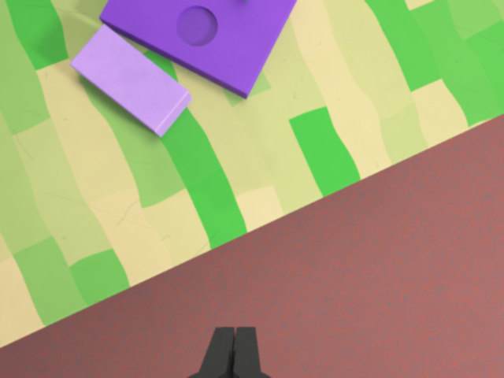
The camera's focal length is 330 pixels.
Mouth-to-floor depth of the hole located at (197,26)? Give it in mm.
4 millimetres
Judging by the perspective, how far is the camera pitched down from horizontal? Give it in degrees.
86°
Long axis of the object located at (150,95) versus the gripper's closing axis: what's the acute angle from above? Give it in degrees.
39°
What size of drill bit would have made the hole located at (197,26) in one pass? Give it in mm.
32 millimetres
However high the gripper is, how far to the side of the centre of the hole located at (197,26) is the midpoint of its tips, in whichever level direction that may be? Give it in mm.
196 millimetres
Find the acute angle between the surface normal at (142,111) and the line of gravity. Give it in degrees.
0°
